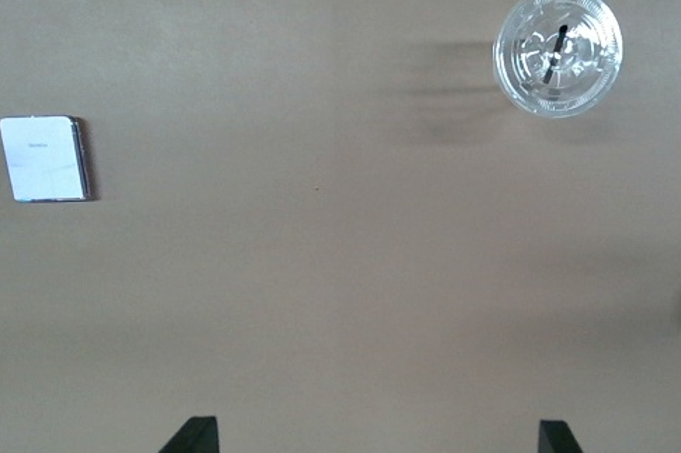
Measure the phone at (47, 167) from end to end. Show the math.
Real size ≈ 8.5 cm
Opposite edges: (39, 116), (53, 200)
Size in pixels = √((53 − 39)² + (200 − 116)²) = 85 px
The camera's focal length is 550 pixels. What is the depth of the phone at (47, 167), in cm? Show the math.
Distance from the camera = focal length × real size / size in pixels = 550 × 8.5 / 85 = 55.0 cm
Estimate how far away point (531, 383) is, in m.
0.626
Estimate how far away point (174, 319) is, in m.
0.602
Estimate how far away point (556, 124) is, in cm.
56.7
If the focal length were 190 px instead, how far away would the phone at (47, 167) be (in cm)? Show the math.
Distance from the camera = focal length × real size / size in pixels = 190 × 8.5 / 85 = 19.0 cm
